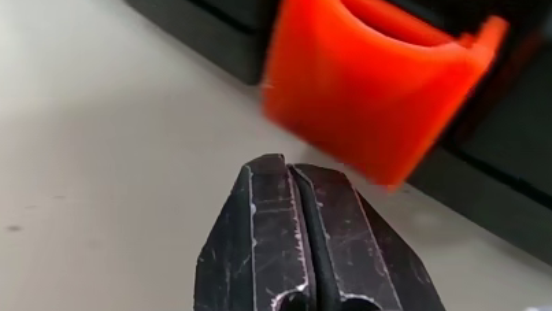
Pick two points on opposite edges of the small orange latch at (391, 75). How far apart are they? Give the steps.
Actual size ≈ 2.8 cm
Edge pixels: (277, 16), (458, 110)
Apparent size = √((458 − 277)² + (110 − 16)²) = 204 px
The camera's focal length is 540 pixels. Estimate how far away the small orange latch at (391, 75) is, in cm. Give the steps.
Distance = focal length × actual size ÷ apparent size = 540 × 2.8 ÷ 204 = 7.4 cm
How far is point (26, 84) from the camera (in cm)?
12.0
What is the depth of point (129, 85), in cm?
12.0
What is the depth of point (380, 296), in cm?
6.2
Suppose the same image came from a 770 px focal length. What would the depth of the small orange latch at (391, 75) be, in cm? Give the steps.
Distance = focal length × actual size ÷ apparent size = 770 × 2.8 ÷ 204 = 10.6 cm
